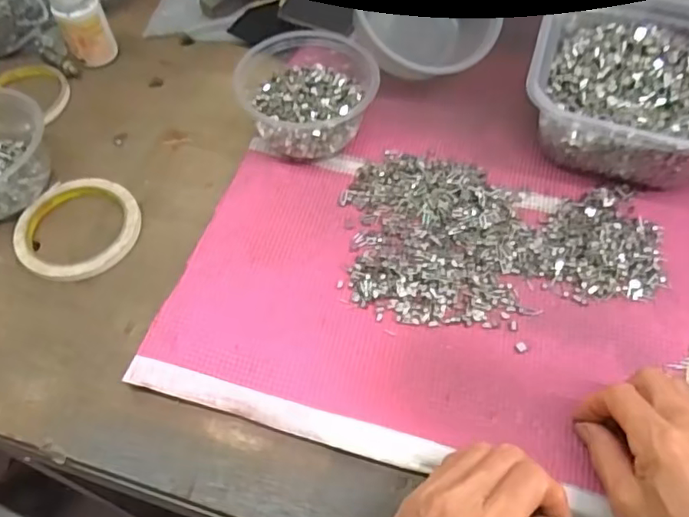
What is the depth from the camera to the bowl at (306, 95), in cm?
51.7
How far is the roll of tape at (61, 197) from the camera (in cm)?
48.9
